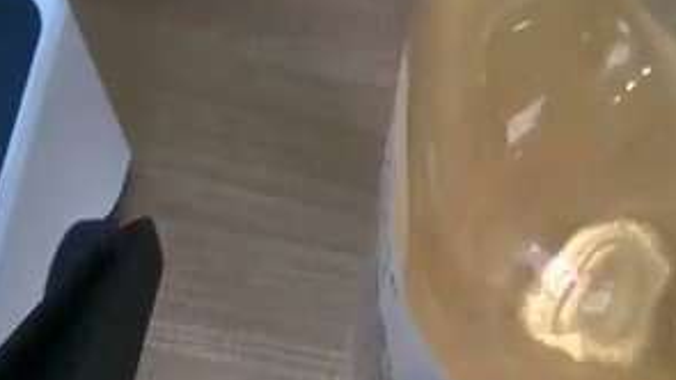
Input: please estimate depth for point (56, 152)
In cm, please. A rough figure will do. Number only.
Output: 17
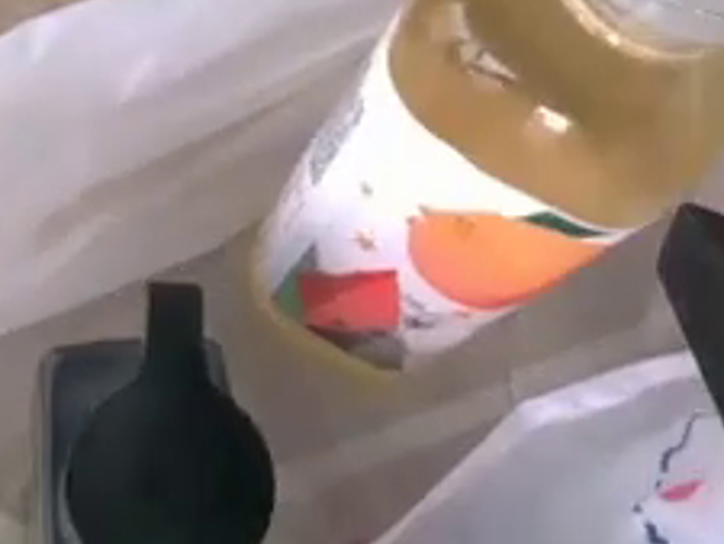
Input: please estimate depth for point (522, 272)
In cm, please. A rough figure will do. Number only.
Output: 22
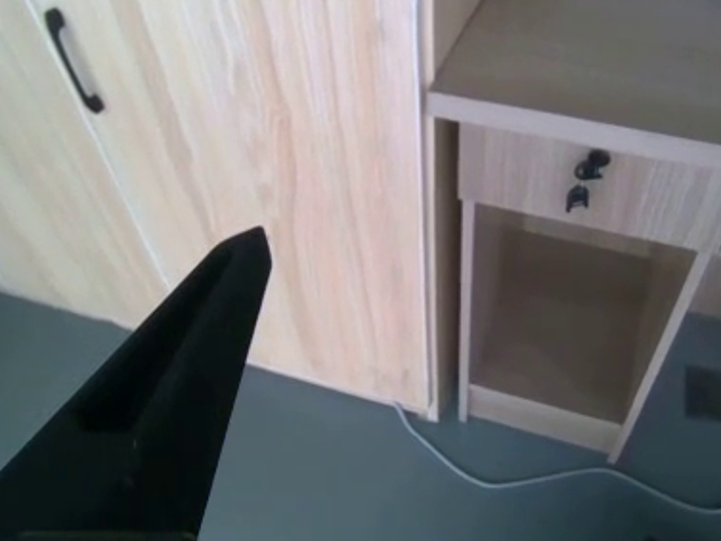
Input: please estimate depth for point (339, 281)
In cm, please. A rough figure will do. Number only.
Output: 78
